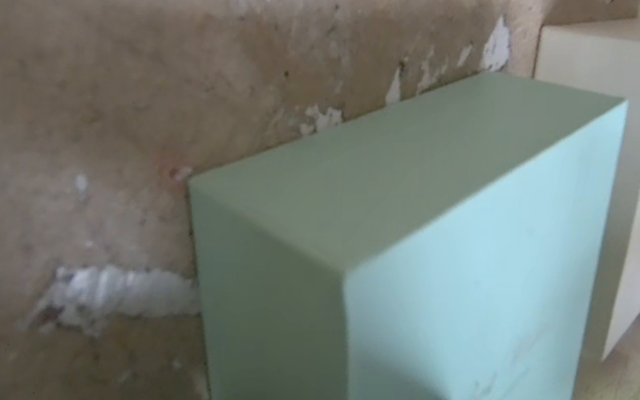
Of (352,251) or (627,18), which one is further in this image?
(627,18)

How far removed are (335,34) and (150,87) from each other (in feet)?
0.12

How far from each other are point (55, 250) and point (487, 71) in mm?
112

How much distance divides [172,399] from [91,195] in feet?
0.13

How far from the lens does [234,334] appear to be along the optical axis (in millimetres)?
87

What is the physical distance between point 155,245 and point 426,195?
0.140ft

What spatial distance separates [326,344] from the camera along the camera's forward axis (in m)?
0.07

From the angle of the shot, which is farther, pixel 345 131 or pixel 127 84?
pixel 345 131

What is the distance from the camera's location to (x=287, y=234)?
0.235ft

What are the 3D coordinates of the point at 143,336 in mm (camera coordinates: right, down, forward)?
(-28, 20, 90)

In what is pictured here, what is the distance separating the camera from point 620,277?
0.16 meters

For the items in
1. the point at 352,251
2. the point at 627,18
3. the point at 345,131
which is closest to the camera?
the point at 352,251

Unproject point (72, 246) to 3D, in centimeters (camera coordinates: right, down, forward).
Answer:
(-3.4, 0.6, 7.7)

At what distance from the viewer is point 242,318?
0.275ft

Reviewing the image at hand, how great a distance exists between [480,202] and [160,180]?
0.05 metres

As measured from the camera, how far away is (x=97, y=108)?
2.87 inches

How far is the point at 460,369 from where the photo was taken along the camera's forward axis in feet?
0.30

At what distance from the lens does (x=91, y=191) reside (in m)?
0.08

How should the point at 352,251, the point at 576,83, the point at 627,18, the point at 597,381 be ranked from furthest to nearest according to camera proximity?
1. the point at 597,381
2. the point at 627,18
3. the point at 576,83
4. the point at 352,251

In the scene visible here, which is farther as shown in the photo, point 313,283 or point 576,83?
point 576,83

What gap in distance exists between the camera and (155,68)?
0.08 m

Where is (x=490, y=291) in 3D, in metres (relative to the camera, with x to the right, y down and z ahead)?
(0.029, 0.014, 0.091)

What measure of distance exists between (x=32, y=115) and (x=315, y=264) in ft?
0.13
